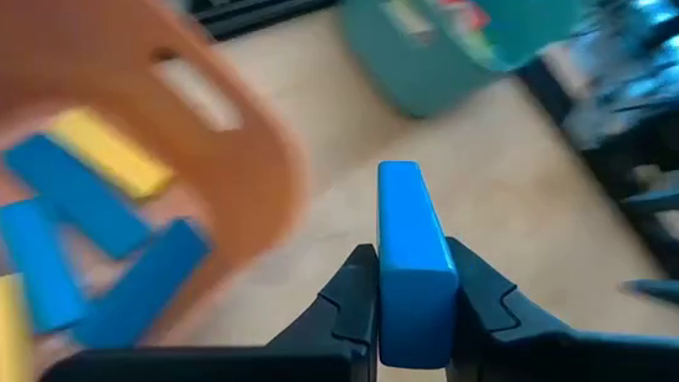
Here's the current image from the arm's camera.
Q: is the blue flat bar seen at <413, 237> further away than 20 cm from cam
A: No.
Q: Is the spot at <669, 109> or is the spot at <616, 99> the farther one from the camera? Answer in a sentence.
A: My answer is the spot at <616, 99>.
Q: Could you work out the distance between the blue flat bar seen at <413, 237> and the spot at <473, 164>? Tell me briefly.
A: Looks like 39 cm.
